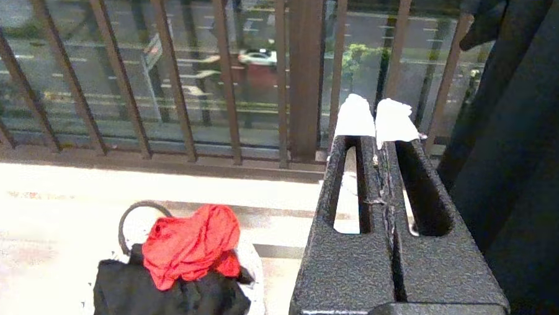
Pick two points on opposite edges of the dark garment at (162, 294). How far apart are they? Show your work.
Real size ≈ 31.2 cm
Edge pixels: (93, 294), (244, 294)
Apparent size = 244 - 93 = 151 px
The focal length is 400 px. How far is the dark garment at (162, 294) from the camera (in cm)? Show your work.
Depth = focal length · real size / apparent size = 400 · 31.2 / 151 = 82.6 cm
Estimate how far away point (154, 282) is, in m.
0.85
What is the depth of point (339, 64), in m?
0.95
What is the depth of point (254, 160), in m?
1.16
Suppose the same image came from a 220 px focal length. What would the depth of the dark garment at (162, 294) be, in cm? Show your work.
Depth = focal length · real size / apparent size = 220 · 31.2 / 151 = 45.5 cm
